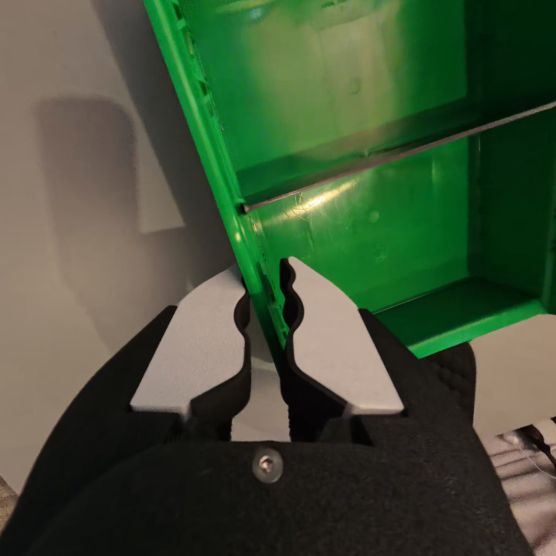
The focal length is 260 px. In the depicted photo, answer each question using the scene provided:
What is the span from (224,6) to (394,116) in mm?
124

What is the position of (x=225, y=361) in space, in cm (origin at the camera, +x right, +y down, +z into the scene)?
(-1.5, 2.4, 7.3)

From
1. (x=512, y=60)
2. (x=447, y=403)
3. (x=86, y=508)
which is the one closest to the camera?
(x=86, y=508)

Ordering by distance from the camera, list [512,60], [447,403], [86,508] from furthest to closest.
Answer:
[512,60], [447,403], [86,508]

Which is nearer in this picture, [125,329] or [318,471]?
[318,471]

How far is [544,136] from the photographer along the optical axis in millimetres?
174

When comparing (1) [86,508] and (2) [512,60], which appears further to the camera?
(2) [512,60]

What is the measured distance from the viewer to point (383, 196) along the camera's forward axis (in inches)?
8.01

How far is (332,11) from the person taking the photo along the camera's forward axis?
0.16 meters

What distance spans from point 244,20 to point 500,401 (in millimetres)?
435

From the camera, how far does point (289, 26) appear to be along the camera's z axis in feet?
0.52

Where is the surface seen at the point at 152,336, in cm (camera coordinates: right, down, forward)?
(-3.9, 1.8, 8.0)

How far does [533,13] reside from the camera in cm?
15.8

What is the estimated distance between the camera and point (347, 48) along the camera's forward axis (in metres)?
0.17

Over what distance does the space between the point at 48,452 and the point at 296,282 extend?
85 millimetres

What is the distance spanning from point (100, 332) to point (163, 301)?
0.05 meters

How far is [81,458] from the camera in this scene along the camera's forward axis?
52mm

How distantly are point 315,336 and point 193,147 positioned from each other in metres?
0.15

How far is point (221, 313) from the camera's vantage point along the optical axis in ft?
0.30

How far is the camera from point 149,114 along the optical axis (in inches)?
6.36

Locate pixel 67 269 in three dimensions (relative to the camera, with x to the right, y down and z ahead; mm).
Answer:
(-148, -6, 180)

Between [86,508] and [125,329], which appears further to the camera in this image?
[125,329]

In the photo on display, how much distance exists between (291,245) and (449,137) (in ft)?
0.36
